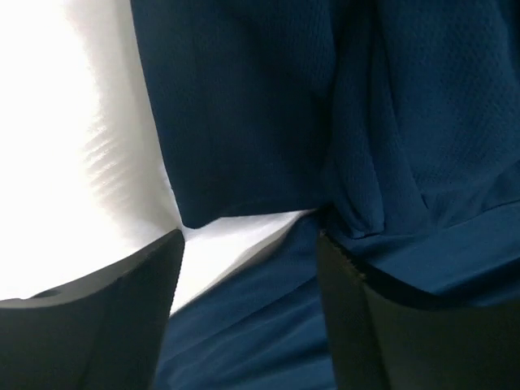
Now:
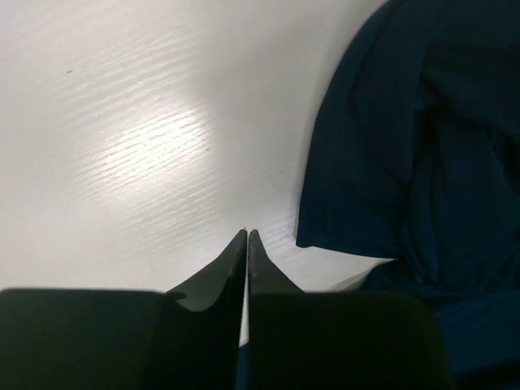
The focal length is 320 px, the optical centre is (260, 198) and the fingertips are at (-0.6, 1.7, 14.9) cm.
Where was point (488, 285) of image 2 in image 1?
[449, 219]
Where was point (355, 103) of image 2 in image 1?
out of view
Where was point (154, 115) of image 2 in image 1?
out of view
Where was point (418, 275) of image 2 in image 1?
[352, 226]
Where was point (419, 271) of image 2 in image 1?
[353, 222]
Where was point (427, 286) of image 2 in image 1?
[369, 237]
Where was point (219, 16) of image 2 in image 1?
out of view
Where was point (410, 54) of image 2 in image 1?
out of view
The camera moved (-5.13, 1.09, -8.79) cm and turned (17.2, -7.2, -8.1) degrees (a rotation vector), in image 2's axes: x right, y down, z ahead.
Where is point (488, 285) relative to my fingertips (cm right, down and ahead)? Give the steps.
Same point in image 1: (449, 219)
Lens distortion: small
Without the rotation = (449, 219) rotated by (-17.2, 7.2, 8.1) degrees = (515, 363)
Shift in y = 363 - 285 = 78 px
Pixels from centre = 363 - 198 = 165 px
Depth = (focal length * move down - pixels from centre * move ahead) / shift = (320 * 1.09 - 165 * (-8.79)) / 78 = (348.8 - (-1450.35)) / 78 = 1799.15 / 78 = 23.1 cm
Right of the camera ~ 16.7 cm
Down from the camera ~ 6.4 cm
Offset = (right, down, depth) - fingertips = (16.7, 6.4, 23.1) - (-0.6, 1.7, 14.9) = (17.3, 4.7, 8.2) cm
Is that point where the fingertips would close? no
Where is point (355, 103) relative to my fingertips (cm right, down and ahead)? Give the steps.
Same point in image 1: out of view, so can't triangulate
Depth ~ 18.4 cm
Right of the camera = (x - centre x) * depth / focal length = (355 - 260) * 18.4 / 320 = 5.5 cm
Down from the camera = (y - centre y) * depth / focal length = (103 - 198) * 18.4 / 320 = -5.5 cm
Offset = (right, down, depth) - fingertips = (5.5, -5.5, 18.4) - (-0.6, 1.7, 14.9) = (6.1, -7.2, 3.5) cm
Is that point where the fingertips would close? no
